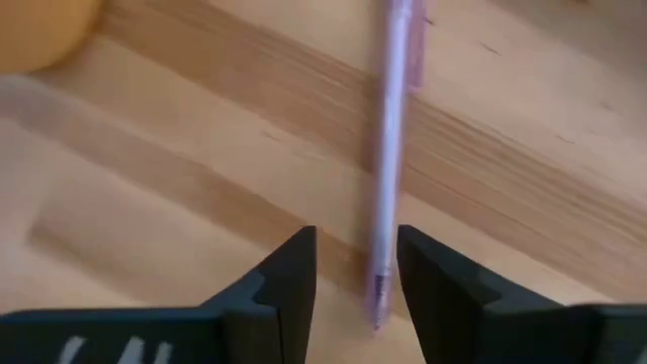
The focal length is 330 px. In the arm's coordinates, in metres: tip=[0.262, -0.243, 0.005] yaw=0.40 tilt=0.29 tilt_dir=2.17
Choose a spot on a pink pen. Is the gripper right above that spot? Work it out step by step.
Pink pen: at (389, 142)
Spot straight below the gripper: (359, 226)
Offset right in the picture ≈ 0.010 m
Offset up in the picture ≈ 0.032 m
Picture right, in the arm's axes = (cos(yaw), sin(yaw)) = (cos(0.40), sin(0.40)) = (0.921, 0.389)
Picture up, in the arm's axes = (-sin(yaw), cos(yaw)) = (-0.389, 0.921)
Move = offset right * picture right + offset up * picture up = 0.010 * (0.921, 0.389) + 0.032 * (-0.389, 0.921) = (-0.003, 0.033) m
Target = tip + move = (0.262, -0.243) + (-0.003, 0.033) = (0.259, -0.210) m
Length of the move = sqrt((-0.003)^2 + 0.033^2) = 0.033 m
Lined up (within 0.02 m)? 0.033 >= 0.02, so no
